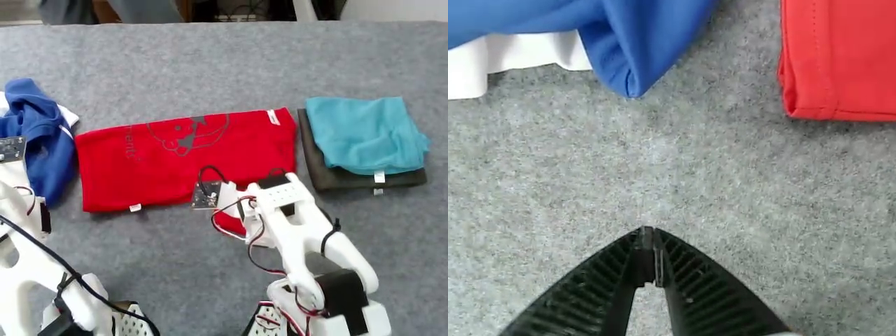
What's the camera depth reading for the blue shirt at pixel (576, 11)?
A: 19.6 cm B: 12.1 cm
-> B
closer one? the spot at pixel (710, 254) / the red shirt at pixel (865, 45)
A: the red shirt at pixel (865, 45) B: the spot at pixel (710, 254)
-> A
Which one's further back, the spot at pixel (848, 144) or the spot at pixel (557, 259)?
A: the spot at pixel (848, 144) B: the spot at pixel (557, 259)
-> B
